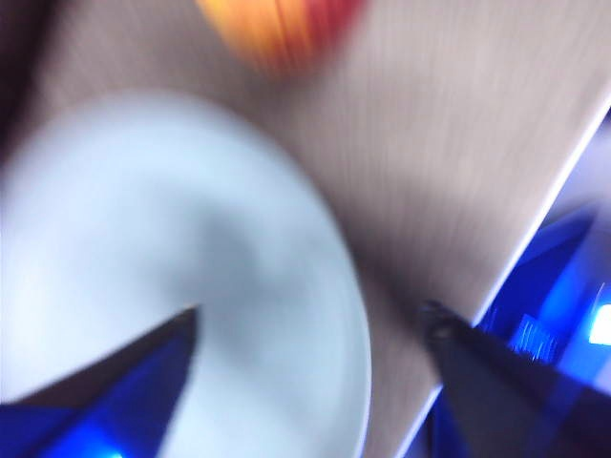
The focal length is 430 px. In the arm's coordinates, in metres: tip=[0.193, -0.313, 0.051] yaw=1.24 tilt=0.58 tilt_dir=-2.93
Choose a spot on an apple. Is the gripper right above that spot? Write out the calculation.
Apple: pixel (278, 29)
Spot straight below the gripper: (348, 309)
Gap right in the image ≈ -0.015 m
Gap up in the image ≈ 0.104 m
Image right, in the arm's axes = (cos(yaw), sin(yaw)) = (cos(1.24), sin(1.24)) = (0.325, 0.946)
Image up, in the arm's axes = (-sin(yaw), cos(yaw)) = (-0.946, 0.325)
Move = gap right × image right + gap up × image up = -0.015 × (0.325, 0.946) + 0.104 × (-0.946, 0.325) = (-0.103, 0.020) m
Target = tip + move = (0.193, -0.313) + (-0.103, 0.020) = (0.090, -0.293) m
Length of the move = √((-0.103)² + 0.020²) = 0.105 m
Lined up (within 0.02 m)? 0.105 ≥ 0.02, so no
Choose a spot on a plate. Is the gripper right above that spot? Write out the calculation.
Plate: pixel (144, 248)
Spot straight below the gripper: (348, 309)
Gap right in the image ≈ -0.100 m
Gap up in the image ≈ 0.029 m
Image right, in the arm's axes = (cos(yaw), sin(yaw)) = (cos(1.24), sin(1.24)) = (0.325, 0.946)
Image up, in the arm's axes = (-sin(yaw), cos(yaw)) = (-0.946, 0.325)
Move = gap right × image right + gap up × image up = -0.100 × (0.325, 0.946) + 0.029 × (-0.946, 0.325) = (-0.060, -0.085) m
Target = tip + move = (0.193, -0.313) + (-0.060, -0.085) = (0.133, -0.398) m
Length of the move = √((-0.060)² + (-0.085)²) = 0.104 m
Lined up (within 0.02 m)? 0.104 ≥ 0.02, so no
